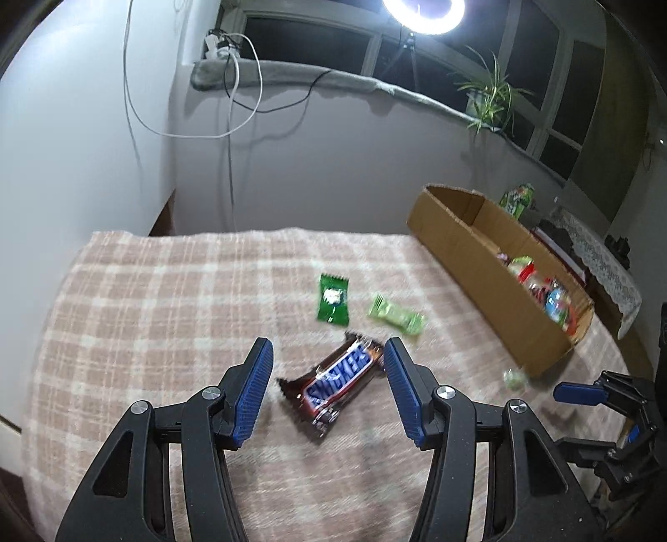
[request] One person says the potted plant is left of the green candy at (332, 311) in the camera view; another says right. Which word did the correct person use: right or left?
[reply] Right
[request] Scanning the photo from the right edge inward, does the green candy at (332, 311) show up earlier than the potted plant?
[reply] No
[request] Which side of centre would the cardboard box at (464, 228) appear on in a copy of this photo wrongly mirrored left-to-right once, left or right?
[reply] Left
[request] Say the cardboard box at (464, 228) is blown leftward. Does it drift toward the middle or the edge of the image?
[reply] The middle
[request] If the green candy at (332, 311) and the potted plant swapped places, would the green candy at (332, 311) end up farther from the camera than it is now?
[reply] Yes
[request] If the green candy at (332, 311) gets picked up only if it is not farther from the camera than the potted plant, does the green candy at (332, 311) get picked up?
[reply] Yes
